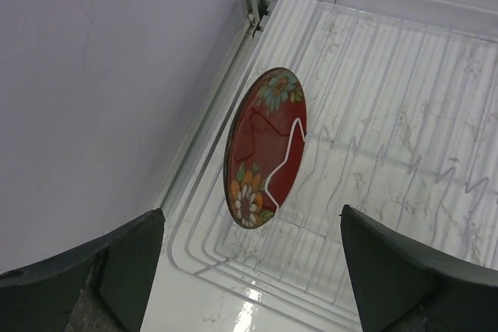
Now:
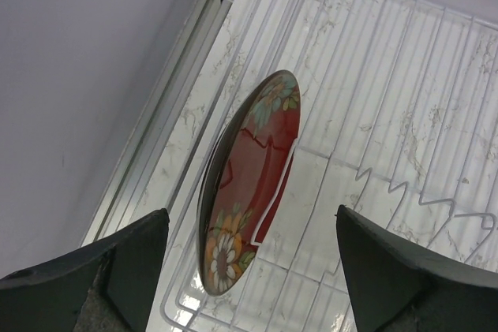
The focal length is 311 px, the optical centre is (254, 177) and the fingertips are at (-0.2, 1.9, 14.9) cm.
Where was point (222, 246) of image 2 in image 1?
[245, 194]
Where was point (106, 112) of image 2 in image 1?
[170, 117]
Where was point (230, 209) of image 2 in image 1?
[250, 165]
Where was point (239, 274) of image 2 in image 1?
[260, 223]
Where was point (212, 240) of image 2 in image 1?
[236, 183]
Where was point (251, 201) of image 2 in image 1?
[268, 168]
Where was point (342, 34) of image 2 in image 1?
[345, 52]
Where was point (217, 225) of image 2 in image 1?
[239, 173]
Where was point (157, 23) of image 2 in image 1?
[207, 55]
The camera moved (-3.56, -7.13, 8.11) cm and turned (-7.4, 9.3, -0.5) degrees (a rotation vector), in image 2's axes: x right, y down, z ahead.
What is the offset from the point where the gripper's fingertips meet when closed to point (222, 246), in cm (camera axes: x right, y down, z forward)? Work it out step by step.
In image 1: (245, 194)
Lens distortion: small
Corrected for the turn = (245, 194) rotated by (7.4, -9.3, 0.5) degrees = (194, 153)
Shift in y = 153 - 246 = -93 px
Pixels from centre = 153 - 177 = -24 px
Depth = (focal length · move down - pixels from centre · move ahead) / shift = (311 · (-7.13) - (-24) · 8.11) / (-93) = (-2217.43 - (-194.64)) / (-93) = -2022.79 / (-93) = 21.8 cm
Right of the camera = (x - centre x) · depth / focal length = (222 - 254) · 21.8 / 311 = -2.2 cm
Down from the camera = (y - centre y) · depth / focal length = (246 - 177) · 21.8 / 311 = 4.8 cm
Offset = (right, down, depth) - fingertips = (-2.2, 4.8, 21.8) - (-0.2, 1.9, 14.9) = (-2.0, 2.9, 6.9) cm
Would the fingertips close on that exact spot? no
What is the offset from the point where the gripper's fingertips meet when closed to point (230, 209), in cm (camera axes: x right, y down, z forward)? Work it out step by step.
In image 1: (250, 165)
Lens distortion: small
Corrected for the turn = (250, 165) rotated by (7.4, -9.3, 0.5) degrees = (199, 123)
Shift in y = 123 - 209 = -86 px
Pixels from centre = 123 - 177 = -54 px
Depth = (focal length · move down - pixels from centre · move ahead) / shift = (311 · (-7.13) - (-54) · 8.11) / (-86) = (-2217.43 - (-437.94)) / (-86) = -1779.49 / (-86) = 20.7 cm
Right of the camera = (x - centre x) · depth / focal length = (230 - 254) · 20.7 / 311 = -1.6 cm
Down from the camera = (y - centre y) · depth / focal length = (209 - 177) · 20.7 / 311 = 2.1 cm
Offset = (right, down, depth) - fingertips = (-1.6, 2.1, 20.7) - (-0.2, 1.9, 14.9) = (-1.4, 0.2, 5.8) cm
Would the fingertips close on that exact spot? no
